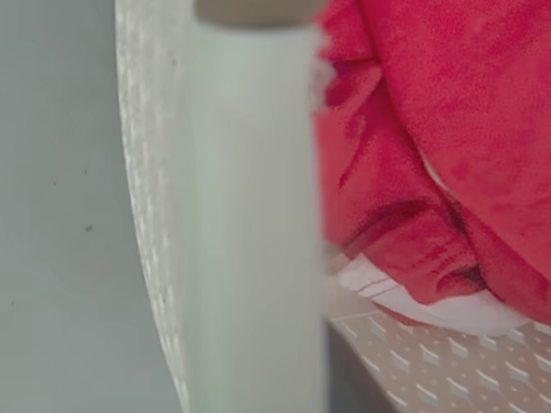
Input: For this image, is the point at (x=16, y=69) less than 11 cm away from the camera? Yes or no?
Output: no
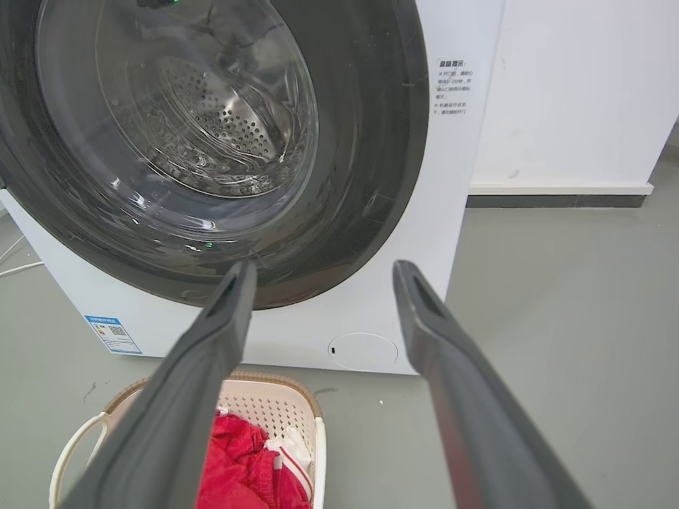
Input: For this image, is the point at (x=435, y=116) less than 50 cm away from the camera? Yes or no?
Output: yes
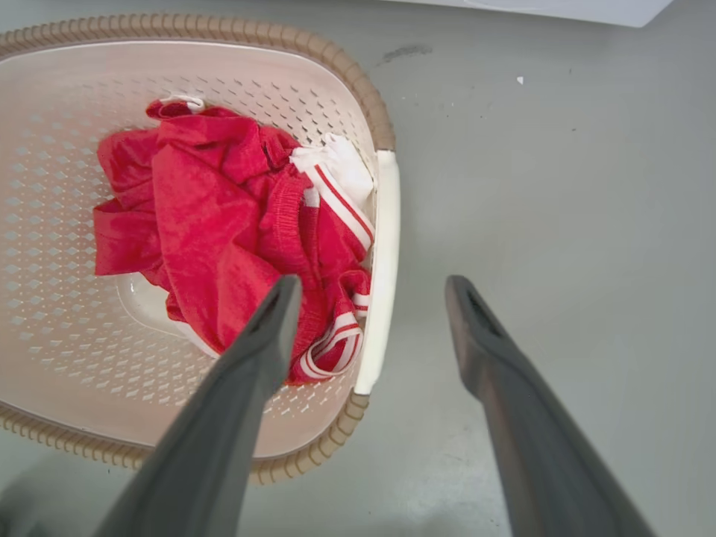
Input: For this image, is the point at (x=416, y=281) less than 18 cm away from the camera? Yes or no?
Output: no
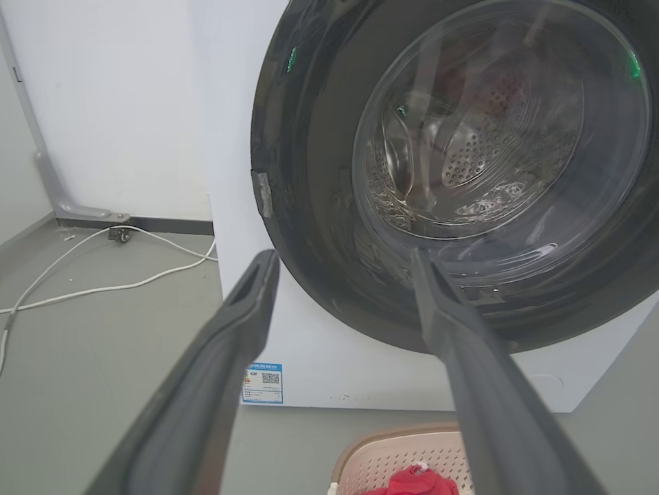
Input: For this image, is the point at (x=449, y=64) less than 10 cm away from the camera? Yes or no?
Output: no
